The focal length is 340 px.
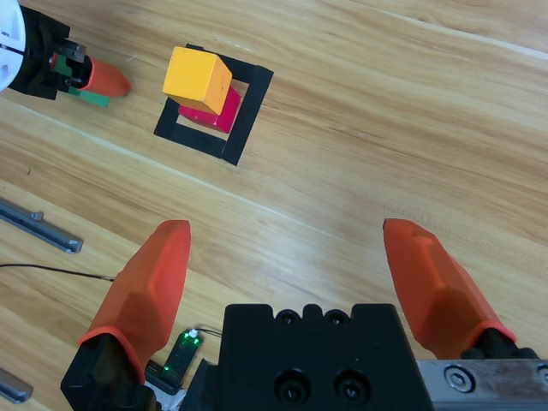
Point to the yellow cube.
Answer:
[199, 77]

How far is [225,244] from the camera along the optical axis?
349mm

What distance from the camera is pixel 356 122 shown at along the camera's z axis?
1.061ft

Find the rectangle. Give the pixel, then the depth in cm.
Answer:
(249, 116), 34.4 cm

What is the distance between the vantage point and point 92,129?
380mm

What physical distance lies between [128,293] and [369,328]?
6.6cm

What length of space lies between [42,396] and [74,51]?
384 mm

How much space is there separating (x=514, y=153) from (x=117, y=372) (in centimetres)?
34.5

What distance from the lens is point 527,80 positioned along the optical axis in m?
0.294

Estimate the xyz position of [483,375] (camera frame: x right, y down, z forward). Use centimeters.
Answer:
(4.5, 3.5, 7.2)

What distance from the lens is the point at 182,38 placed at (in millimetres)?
358

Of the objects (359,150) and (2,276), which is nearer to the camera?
(359,150)

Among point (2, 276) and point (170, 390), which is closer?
point (170, 390)

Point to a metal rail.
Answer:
[43, 226]

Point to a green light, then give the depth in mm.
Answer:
(175, 354), 349 mm

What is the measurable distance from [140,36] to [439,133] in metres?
0.330

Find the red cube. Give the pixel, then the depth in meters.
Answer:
(210, 116), 0.310 meters

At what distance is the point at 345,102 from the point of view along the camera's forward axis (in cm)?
32.5

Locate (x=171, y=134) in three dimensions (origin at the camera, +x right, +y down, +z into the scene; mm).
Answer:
(-110, -84, 361)

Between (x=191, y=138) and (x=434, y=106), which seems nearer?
(x=434, y=106)

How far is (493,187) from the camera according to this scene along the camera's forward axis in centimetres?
30.0

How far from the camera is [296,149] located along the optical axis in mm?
335
